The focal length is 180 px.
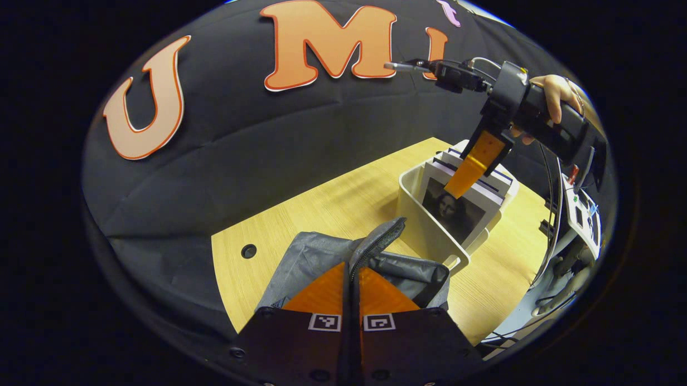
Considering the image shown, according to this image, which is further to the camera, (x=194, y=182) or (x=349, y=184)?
(x=349, y=184)

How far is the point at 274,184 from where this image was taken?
51.5 centimetres

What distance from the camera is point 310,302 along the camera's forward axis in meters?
0.084

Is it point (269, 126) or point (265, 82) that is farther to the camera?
point (269, 126)

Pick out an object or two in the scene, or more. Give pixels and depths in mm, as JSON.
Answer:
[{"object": "grey schoolbag", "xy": [319, 257], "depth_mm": 399}, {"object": "white bookshelf bin", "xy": [419, 224], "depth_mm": 359}]

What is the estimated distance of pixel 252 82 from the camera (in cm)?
26.5

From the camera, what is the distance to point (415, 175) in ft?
1.319

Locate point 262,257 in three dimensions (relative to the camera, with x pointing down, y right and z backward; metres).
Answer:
(0.212, -0.235, -0.450)

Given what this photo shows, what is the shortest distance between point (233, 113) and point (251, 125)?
0.056m

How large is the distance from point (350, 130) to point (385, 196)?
268mm

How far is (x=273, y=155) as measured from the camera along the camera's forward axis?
440 millimetres

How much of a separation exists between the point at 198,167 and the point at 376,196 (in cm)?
53.3

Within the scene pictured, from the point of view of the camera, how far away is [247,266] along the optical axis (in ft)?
1.406

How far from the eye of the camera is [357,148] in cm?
59.9

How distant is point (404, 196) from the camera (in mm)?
377

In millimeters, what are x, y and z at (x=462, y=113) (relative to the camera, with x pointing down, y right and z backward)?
(-533, 693, -772)

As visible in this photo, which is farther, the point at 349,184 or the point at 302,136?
the point at 349,184

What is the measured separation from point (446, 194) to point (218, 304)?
0.702 metres
